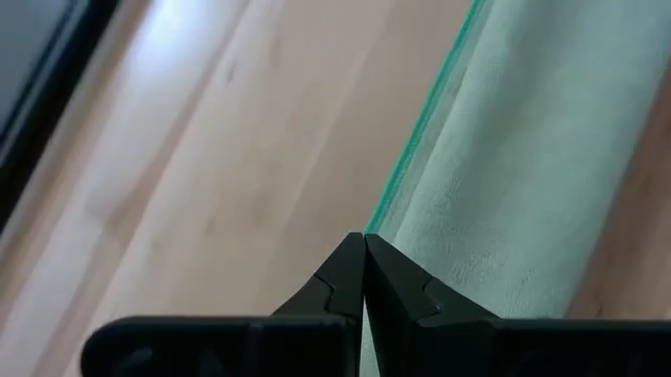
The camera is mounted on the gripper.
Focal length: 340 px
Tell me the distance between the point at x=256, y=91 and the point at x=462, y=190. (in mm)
Close to 131 mm.
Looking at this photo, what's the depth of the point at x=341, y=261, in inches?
The camera is 3.2 in from the point at x=341, y=261.
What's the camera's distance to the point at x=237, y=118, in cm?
It's roughly 20.4 cm from the lens.
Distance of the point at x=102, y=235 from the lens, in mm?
I'd estimate 213 mm.
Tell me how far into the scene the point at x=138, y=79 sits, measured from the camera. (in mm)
The camera is 224 mm from the point at x=138, y=79.
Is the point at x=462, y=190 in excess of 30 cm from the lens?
no
